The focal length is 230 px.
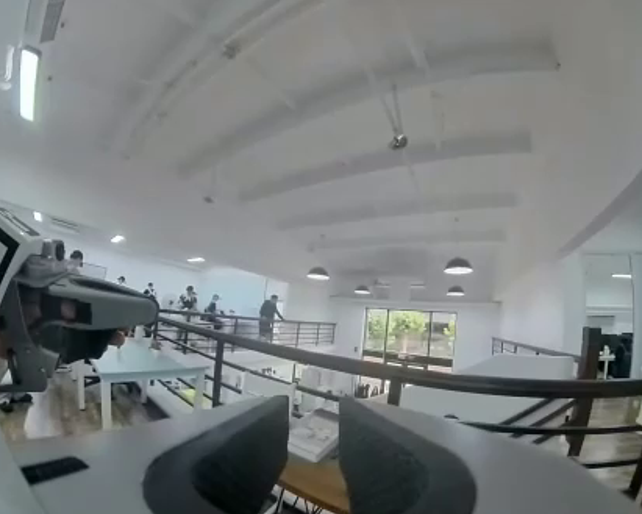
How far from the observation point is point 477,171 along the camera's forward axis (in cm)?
367.7

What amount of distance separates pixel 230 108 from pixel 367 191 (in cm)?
313.1

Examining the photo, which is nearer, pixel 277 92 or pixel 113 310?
pixel 113 310

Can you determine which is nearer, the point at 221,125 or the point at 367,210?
the point at 221,125

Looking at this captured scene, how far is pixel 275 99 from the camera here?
2.847 meters

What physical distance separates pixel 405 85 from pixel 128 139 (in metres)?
4.104

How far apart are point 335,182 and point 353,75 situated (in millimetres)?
2400

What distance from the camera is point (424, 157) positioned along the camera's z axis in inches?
140.94

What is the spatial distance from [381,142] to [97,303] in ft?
13.400

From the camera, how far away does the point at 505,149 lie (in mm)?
2925

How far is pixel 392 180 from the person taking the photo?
448.4cm

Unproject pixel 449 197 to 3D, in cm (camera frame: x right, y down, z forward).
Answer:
(271.9, -130.0, 467.0)

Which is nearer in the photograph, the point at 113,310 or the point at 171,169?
the point at 113,310

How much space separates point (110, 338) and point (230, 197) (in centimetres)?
600.7

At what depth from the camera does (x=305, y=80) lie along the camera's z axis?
2.554 m

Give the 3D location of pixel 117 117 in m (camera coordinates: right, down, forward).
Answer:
(-2.930, -2.129, 2.553)

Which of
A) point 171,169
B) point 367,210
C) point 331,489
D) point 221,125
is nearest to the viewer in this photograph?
point 331,489

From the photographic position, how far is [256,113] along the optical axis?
10.142ft

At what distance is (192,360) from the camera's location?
1.709 meters

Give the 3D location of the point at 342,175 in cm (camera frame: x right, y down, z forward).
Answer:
(41.0, -152.4, 432.8)

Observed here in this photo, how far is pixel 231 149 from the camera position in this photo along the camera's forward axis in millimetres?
3649

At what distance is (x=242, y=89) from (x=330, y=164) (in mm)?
2065

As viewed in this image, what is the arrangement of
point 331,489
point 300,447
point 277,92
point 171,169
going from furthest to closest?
point 171,169 → point 277,92 → point 300,447 → point 331,489
